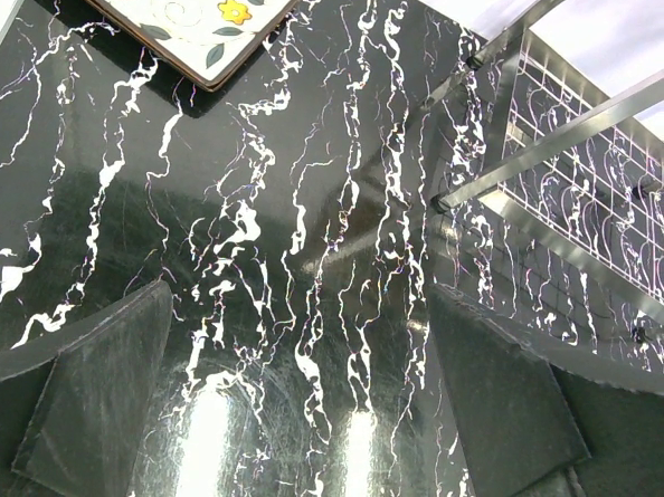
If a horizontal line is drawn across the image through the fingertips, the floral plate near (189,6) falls above it.
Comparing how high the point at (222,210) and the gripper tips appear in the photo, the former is higher.
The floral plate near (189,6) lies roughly 38.3 centimeters from the fingertips.
